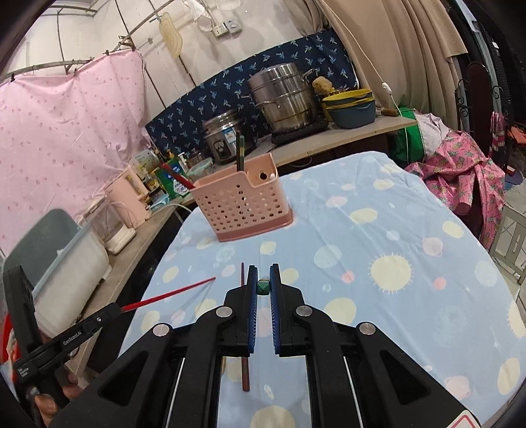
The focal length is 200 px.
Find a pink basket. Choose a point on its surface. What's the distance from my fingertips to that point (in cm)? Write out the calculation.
Where the fingertips would meet: pixel (266, 277), depth ≈ 12.9 cm
Pink basket: pixel (242, 204), depth ≈ 41.1 cm
Forward = object depth − fingertip depth = 41.1 − 12.9 = 28.2 cm
Right of the fingertips ≈ -4.6 cm
Down from the fingertips ≈ -7.1 cm
Distance = √(forward² + right² + down²) = √(28.2² + (-4.6)² + (-7.1)²) = 29.4 cm
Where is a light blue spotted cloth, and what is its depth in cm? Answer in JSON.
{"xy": [371, 247], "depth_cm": 28.5}
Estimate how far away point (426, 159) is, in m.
0.665
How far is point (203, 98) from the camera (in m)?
1.089
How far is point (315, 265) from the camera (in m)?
0.310
